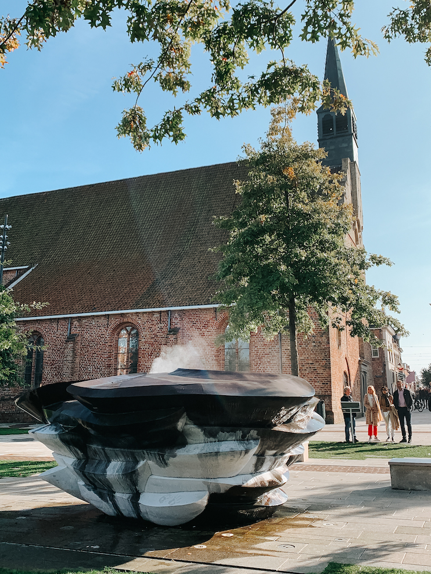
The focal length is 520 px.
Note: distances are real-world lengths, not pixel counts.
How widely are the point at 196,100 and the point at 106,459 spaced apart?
19.1ft

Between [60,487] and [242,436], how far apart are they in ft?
7.78

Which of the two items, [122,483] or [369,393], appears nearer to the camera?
[122,483]

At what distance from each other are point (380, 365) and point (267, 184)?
3856 centimetres

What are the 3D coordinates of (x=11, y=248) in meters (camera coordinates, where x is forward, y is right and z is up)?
(34.27, -13.43, 2.55)

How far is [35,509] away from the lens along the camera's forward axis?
23.0 feet

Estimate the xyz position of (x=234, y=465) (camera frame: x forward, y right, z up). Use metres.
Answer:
(5.29, 0.19, -1.75)

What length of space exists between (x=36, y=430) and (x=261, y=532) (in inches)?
112

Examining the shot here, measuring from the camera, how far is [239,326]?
16.3 m

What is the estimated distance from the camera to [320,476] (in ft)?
31.2

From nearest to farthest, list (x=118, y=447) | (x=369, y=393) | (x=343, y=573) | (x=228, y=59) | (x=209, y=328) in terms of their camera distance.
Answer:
(x=343, y=573) < (x=118, y=447) < (x=228, y=59) < (x=369, y=393) < (x=209, y=328)

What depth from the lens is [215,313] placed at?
82.0 feet

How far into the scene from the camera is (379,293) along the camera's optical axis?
54.3ft

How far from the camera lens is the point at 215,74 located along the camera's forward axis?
8370 millimetres

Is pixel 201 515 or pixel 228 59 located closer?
pixel 201 515

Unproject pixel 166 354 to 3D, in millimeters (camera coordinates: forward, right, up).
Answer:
(25221, -2316, -3189)

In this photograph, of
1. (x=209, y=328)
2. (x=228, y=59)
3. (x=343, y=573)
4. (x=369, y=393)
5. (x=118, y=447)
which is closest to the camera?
(x=343, y=573)

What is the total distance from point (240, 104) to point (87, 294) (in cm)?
2162

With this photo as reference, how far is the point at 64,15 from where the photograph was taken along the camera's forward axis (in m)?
6.32

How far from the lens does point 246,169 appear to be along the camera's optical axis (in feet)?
97.7

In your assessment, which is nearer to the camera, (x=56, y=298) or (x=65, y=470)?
(x=65, y=470)

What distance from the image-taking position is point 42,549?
500 cm

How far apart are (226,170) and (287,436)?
88.4 ft
